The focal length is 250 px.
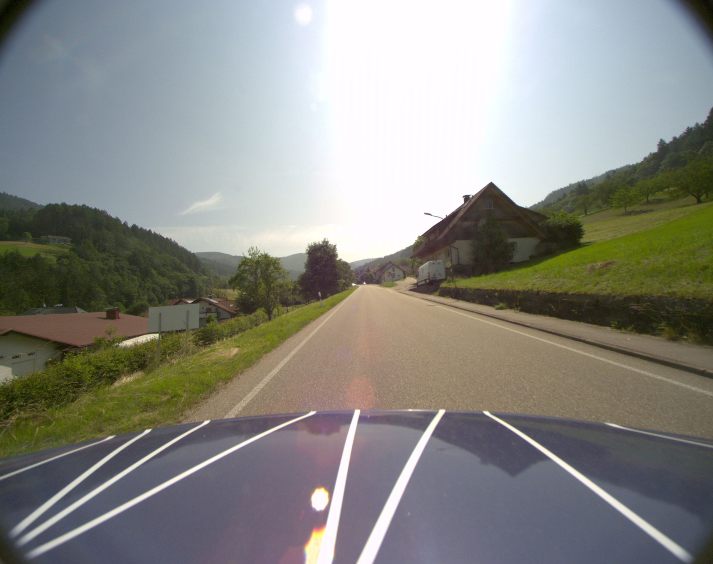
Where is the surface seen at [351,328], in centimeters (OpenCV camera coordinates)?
(-23, 165, 954)

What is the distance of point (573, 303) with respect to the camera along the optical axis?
309 inches

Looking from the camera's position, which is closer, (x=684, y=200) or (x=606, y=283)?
(x=606, y=283)

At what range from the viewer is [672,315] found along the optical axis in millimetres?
5307

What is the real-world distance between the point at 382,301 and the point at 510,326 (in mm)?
13424

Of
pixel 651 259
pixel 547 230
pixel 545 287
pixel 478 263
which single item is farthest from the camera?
pixel 547 230

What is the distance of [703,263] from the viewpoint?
5.94m

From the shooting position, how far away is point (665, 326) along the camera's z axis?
5389 millimetres

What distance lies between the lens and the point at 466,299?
1621cm

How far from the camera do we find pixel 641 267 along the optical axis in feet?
23.5

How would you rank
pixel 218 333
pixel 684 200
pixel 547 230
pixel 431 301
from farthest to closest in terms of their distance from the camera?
pixel 684 200, pixel 547 230, pixel 218 333, pixel 431 301

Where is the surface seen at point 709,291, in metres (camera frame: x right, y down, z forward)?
(7.08, 0.14, 5.05)

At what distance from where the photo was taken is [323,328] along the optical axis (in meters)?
9.80

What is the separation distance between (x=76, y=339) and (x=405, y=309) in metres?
30.4

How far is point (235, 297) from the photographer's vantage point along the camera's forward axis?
52090mm

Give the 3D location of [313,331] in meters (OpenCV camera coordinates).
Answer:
(-1.65, 1.71, 9.20)

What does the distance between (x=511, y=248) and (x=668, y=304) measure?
2563 centimetres

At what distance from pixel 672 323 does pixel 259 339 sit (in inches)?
401

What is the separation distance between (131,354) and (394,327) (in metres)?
14.0

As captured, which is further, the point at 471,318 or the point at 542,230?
the point at 542,230

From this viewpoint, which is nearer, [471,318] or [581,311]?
[581,311]

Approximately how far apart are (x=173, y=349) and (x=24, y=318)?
2505 centimetres

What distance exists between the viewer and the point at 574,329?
7334 millimetres
